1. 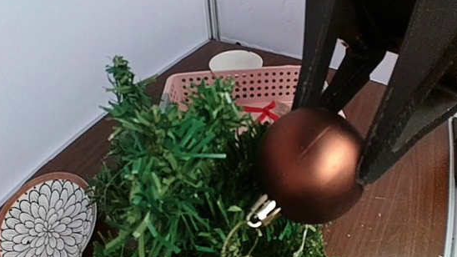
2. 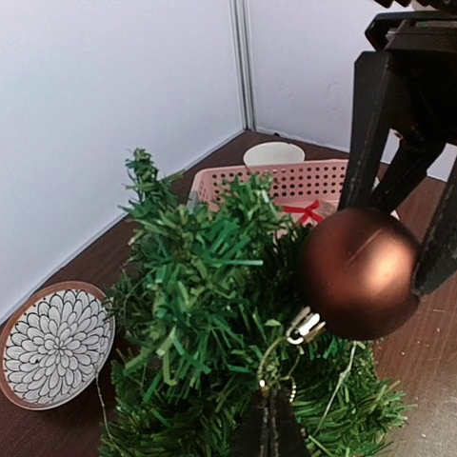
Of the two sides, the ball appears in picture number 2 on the right.
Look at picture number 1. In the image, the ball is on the right.
